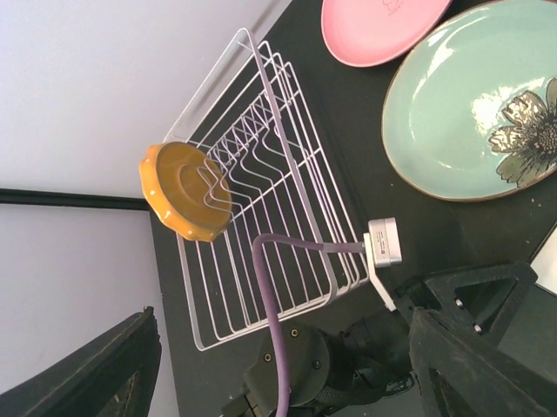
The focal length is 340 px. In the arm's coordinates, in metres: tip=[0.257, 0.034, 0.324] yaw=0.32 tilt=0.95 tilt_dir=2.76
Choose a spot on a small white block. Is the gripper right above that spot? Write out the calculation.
Small white block: at (384, 241)
Going straight down, the gripper lands at: (514, 273)
Offset right in the image ≈ -0.086 m
Offset up in the image ≈ 0.024 m
Image right, in the arm's axes = (cos(yaw), sin(yaw)) = (cos(0.32), sin(0.32)) = (0.949, 0.315)
Image up, in the arm's axes = (-sin(yaw), cos(yaw)) = (-0.315, 0.949)
Move = offset right × image right + offset up × image up = -0.086 × (0.949, 0.315) + 0.024 × (-0.315, 0.949) = (-0.089, -0.004) m
Target = tip + move = (0.257, 0.034) + (-0.089, -0.004) = (0.168, 0.030) m
Length of the move = √((-0.089)² + (-0.004)²) = 0.089 m
Lined up (within 0.02 m)? 0.089 ≥ 0.02, so no
